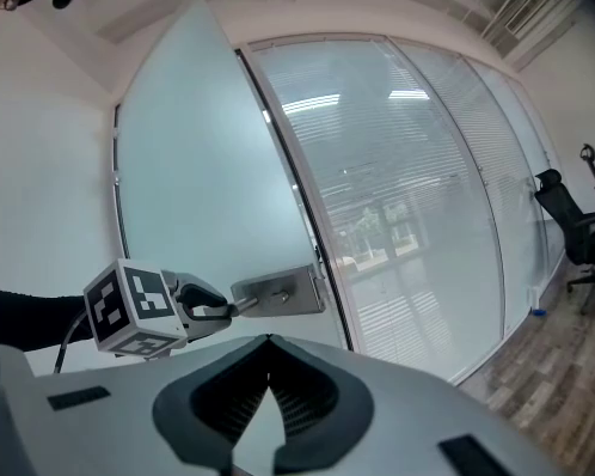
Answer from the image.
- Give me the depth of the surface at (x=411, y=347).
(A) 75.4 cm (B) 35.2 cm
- (A) 75.4 cm
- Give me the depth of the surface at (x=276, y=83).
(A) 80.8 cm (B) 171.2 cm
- (A) 80.8 cm
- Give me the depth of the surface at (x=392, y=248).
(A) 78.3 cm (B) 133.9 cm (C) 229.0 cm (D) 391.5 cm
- (A) 78.3 cm
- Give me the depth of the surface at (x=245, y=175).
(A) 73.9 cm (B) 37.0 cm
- (A) 73.9 cm
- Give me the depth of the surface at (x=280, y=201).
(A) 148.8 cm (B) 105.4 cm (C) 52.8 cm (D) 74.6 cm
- (D) 74.6 cm
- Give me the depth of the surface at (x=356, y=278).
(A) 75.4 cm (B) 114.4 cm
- (A) 75.4 cm
